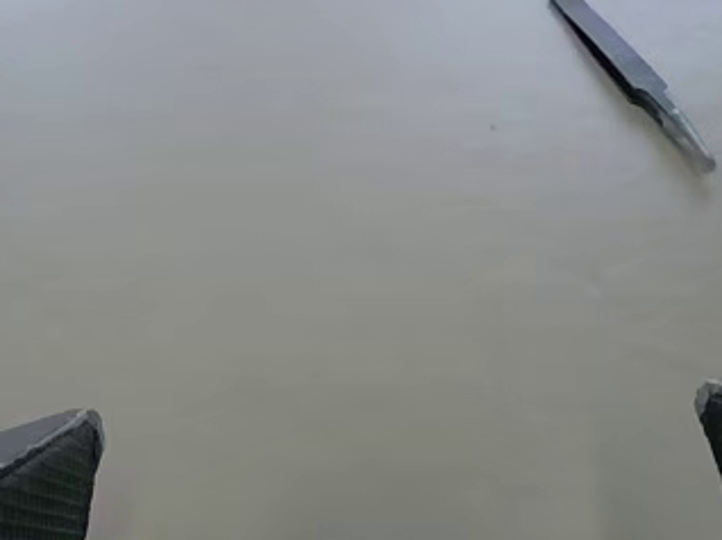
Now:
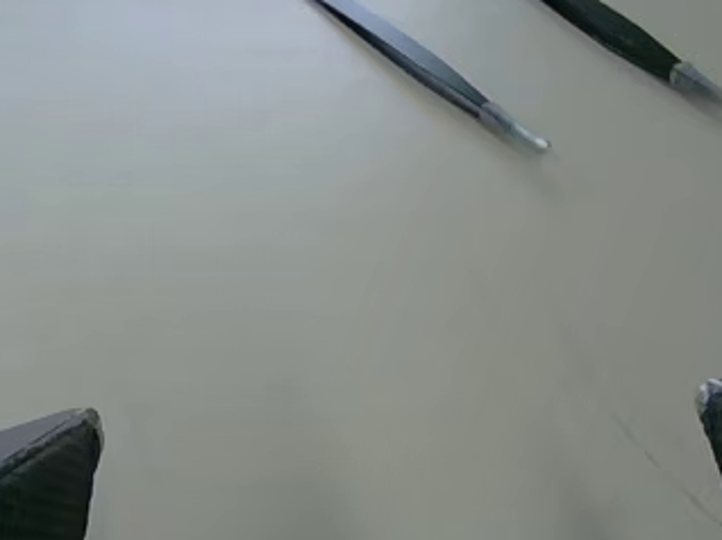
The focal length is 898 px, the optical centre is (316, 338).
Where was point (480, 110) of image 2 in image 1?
out of view
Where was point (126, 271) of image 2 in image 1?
[598, 185]
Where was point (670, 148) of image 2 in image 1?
out of view
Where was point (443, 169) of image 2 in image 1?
out of view
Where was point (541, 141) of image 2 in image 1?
out of view
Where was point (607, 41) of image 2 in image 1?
out of view
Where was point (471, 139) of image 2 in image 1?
out of view
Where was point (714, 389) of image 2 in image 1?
on the gripper
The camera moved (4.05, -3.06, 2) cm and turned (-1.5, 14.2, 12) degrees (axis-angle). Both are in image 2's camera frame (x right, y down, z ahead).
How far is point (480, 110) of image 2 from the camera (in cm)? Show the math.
Same point in image 1: out of view, so can't triangulate
Depth ≈ 21.9 cm
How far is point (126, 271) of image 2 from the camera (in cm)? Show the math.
Same point in image 1: (598, 185)
Lens distortion: small
Corrected for the turn = (598, 185) rotated by (1.5, -14.2, -12) degrees = (331, 137)
Parallax in x = 331 - 126 = 205 px
Pixels from centre = 331 - 316 = 15 px
Depth = (focal length × move right - pixels from centre × move ahead) / parallax = (898 × 4.05 - 15 × 2) / 205 = (3636.9 - 30) / 205 = 3606.9 / 205 = 17.6 cm
